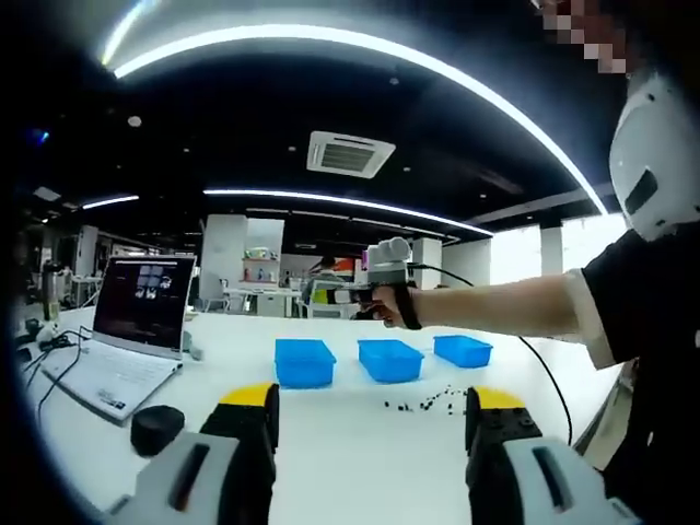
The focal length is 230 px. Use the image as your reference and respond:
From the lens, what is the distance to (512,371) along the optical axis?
48.5 cm

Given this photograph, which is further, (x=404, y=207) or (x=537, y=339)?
(x=404, y=207)

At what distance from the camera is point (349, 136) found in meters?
2.021

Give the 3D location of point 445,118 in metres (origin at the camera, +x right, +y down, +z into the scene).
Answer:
(0.779, -1.605, 1.734)

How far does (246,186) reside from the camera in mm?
3285

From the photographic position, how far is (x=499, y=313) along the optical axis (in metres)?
0.265

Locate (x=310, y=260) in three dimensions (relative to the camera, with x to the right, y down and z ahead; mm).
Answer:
(-1219, -480, 4914)

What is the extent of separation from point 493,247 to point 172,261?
5.308 m

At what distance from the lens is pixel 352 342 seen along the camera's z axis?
77.7 cm

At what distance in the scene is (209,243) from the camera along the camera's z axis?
412.8 cm

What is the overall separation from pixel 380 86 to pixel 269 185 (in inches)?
100.84

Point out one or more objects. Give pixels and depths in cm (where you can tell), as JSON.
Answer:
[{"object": "laptop", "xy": [142, 304]}, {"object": "resistors", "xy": [429, 403], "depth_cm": 35.7}, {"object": "long white table", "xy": [361, 438], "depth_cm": 25.6}]

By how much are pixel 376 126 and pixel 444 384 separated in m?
2.402

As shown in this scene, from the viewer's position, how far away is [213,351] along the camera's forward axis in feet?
1.640

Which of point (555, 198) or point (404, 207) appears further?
point (404, 207)

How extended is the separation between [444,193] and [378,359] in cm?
354.8

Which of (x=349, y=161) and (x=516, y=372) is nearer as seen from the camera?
(x=516, y=372)

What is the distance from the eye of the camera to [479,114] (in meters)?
1.557
